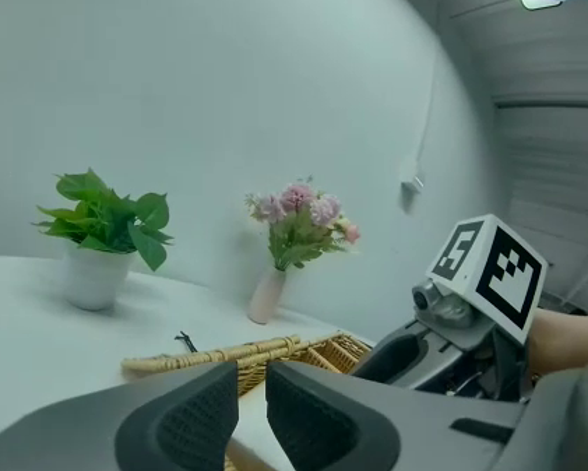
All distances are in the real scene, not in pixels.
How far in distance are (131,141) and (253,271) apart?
1.409 ft

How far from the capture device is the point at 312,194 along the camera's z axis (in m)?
0.385

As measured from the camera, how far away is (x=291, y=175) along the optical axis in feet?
1.807

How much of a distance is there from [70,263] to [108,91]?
0.394 meters

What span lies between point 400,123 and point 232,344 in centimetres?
87.4

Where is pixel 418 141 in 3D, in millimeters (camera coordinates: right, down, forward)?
(503, -377, 792)

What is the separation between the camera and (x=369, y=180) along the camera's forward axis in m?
0.691

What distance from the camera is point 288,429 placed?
0.077 m

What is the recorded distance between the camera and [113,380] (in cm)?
13.5

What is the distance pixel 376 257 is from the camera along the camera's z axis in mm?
778

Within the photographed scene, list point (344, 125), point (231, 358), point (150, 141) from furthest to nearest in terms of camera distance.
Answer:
1. point (344, 125)
2. point (150, 141)
3. point (231, 358)

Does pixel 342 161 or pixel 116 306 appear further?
pixel 342 161

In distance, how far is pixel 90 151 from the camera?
31.1cm

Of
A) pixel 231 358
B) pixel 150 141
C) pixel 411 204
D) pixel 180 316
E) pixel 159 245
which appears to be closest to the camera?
pixel 231 358

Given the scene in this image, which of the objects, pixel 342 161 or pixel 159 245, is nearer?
pixel 159 245

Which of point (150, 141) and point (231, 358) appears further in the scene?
point (150, 141)

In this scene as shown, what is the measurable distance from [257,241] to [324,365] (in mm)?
369

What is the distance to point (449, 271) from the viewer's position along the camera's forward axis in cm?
15.7

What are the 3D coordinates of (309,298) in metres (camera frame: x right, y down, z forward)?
(0.053, 0.199, 0.660)

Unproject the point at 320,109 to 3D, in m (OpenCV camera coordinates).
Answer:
(0.082, -0.349, 0.559)

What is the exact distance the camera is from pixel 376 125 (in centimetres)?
66.7

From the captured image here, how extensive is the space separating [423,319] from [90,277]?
38.4cm

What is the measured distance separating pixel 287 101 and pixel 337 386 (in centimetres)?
59.6
